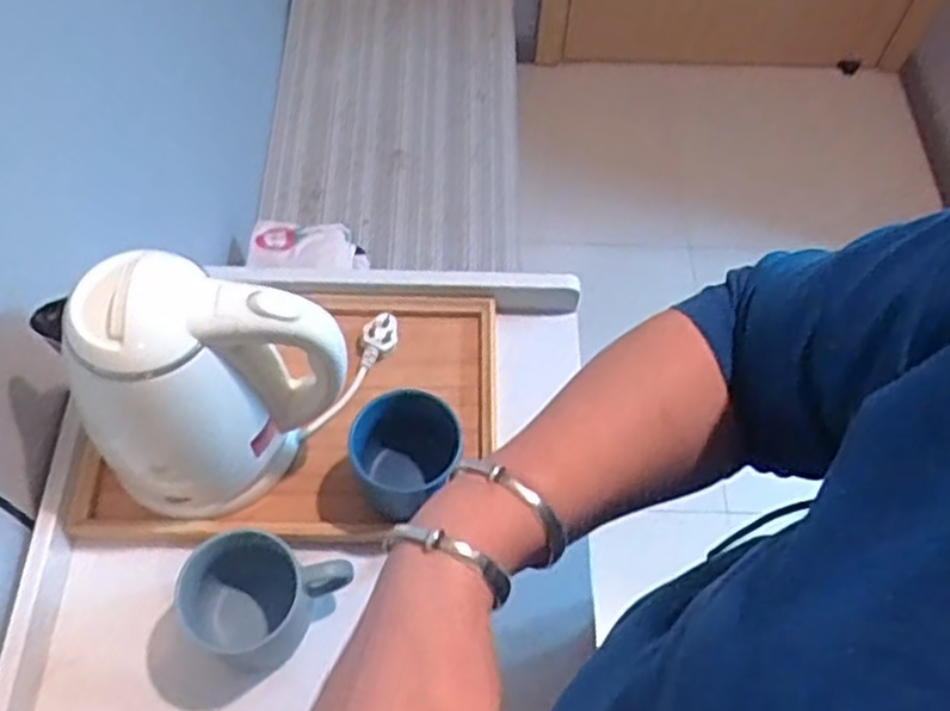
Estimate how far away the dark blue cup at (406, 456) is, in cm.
64.2
